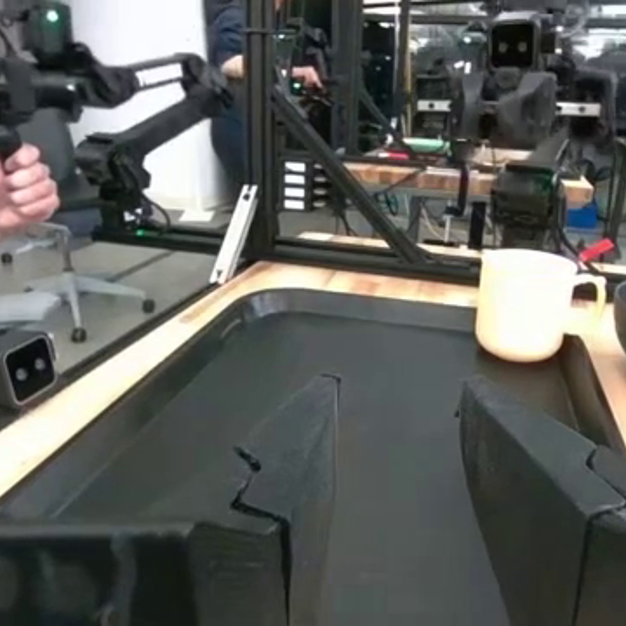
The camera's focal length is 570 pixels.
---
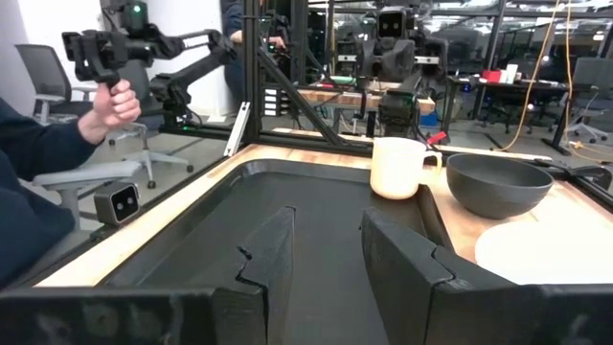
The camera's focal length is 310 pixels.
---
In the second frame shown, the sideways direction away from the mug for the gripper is left.
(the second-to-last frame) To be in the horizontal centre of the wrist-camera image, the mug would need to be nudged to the left.
